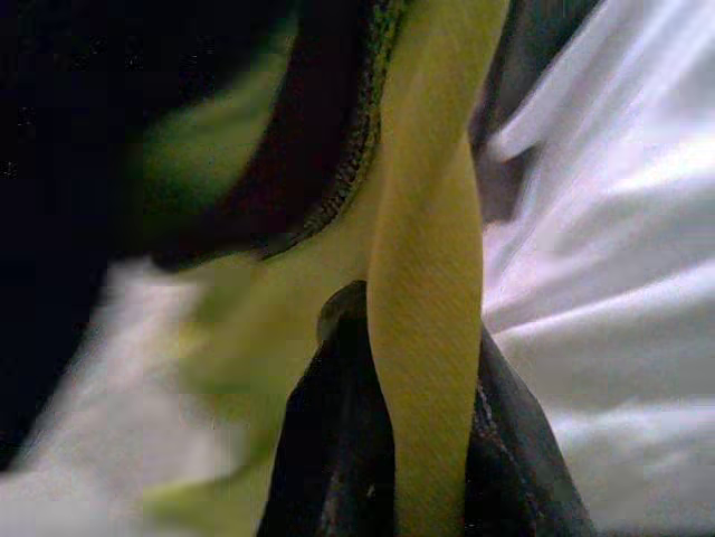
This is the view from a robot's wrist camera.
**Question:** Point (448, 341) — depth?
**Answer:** 5.8 cm

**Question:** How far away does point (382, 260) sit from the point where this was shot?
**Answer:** 5.7 cm

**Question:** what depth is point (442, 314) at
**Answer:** 5.8 cm

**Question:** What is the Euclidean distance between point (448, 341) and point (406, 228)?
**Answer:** 1.6 cm

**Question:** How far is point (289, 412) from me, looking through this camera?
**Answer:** 6.2 cm

